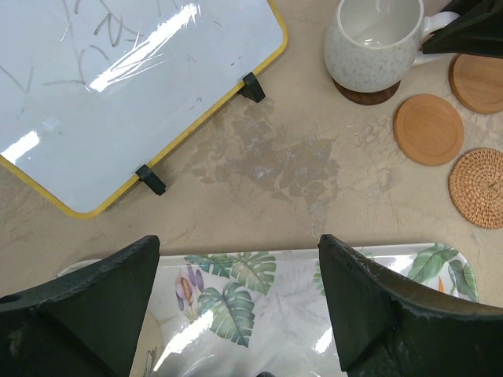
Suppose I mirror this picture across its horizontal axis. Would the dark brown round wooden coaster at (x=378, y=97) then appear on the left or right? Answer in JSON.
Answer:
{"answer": "right"}
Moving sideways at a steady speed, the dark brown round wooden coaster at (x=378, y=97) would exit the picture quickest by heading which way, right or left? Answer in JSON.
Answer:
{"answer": "right"}
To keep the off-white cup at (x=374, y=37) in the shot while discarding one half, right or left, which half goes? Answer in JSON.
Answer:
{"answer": "left"}
